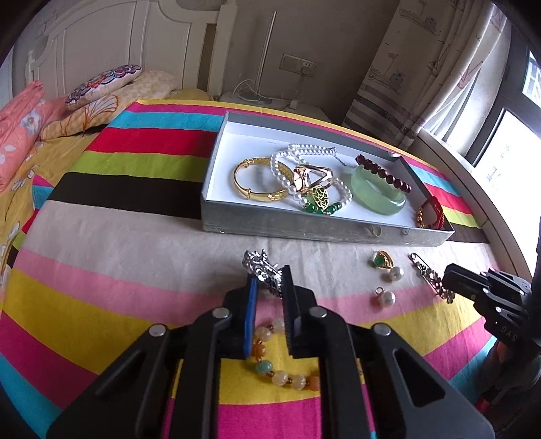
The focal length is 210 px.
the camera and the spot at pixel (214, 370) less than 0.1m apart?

yes

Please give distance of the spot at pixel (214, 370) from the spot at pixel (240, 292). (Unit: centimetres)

4.7

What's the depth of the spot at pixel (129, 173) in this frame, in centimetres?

17.7

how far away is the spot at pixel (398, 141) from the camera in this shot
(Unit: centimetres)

59.8

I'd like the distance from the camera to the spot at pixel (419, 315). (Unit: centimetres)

14.1

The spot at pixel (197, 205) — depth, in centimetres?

17.0

